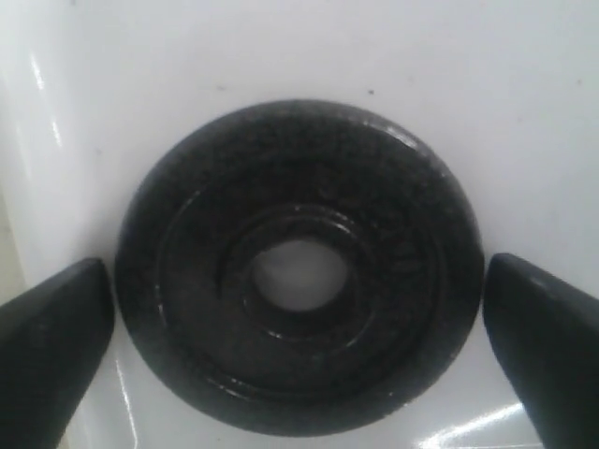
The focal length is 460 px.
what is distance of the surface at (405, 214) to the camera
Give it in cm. 11.1 cm.
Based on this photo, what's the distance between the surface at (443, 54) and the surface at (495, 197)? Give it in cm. 4.1 cm.
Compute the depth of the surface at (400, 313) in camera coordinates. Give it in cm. 11.8 cm.
